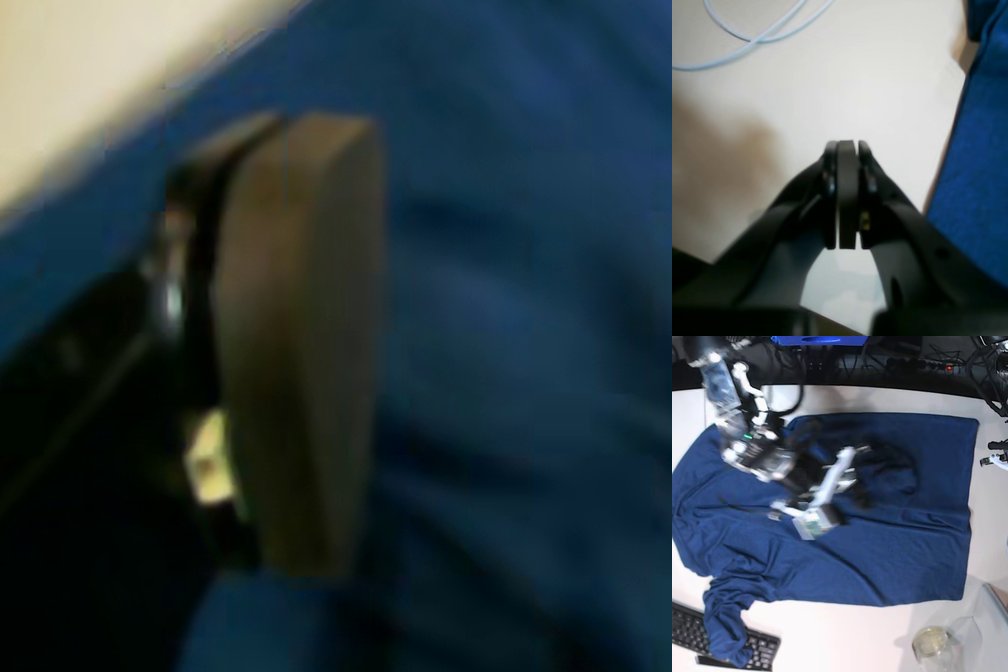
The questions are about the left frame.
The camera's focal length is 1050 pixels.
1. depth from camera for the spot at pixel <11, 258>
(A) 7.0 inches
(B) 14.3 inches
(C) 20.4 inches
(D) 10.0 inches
(B) 14.3 inches
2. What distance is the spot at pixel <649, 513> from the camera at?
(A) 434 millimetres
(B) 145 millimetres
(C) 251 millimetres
(C) 251 millimetres
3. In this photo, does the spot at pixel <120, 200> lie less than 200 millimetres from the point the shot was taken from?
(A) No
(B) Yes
(A) No
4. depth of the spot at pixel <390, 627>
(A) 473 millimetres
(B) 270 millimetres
(B) 270 millimetres
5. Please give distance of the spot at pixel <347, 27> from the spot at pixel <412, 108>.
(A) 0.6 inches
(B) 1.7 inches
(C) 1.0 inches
(B) 1.7 inches
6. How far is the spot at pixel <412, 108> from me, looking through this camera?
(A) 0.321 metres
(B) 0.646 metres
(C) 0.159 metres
(A) 0.321 metres
